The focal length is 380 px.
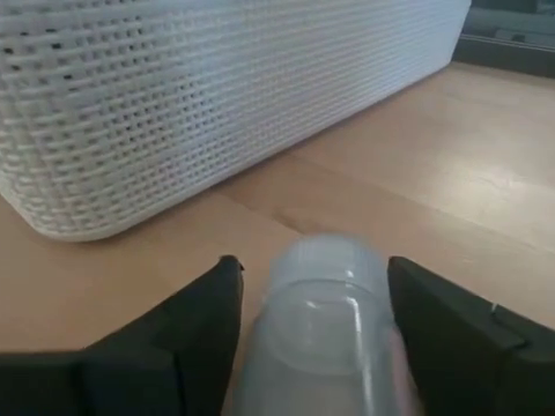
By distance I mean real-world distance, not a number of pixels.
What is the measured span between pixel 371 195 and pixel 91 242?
0.346 ft

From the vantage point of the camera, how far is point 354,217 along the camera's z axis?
0.465 feet

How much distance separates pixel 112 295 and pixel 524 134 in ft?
0.705

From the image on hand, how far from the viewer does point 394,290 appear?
0.329 ft

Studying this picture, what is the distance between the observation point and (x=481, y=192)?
0.156 meters

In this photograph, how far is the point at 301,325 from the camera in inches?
4.02

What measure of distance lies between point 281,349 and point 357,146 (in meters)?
0.118

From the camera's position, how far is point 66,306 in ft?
0.347

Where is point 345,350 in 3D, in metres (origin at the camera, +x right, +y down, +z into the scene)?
(0.017, 0.036, 0.096)

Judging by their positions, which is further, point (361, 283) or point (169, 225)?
point (169, 225)

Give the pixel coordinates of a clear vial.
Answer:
(323, 312)

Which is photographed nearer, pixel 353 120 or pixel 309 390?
pixel 309 390

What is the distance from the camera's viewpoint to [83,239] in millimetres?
125

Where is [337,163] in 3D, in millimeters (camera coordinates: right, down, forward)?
(28, -20, 173)

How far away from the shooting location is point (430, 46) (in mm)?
245

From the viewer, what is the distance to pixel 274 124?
16.2 centimetres

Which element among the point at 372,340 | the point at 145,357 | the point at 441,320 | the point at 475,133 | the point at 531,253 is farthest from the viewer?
the point at 475,133

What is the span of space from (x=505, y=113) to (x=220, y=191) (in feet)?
0.599
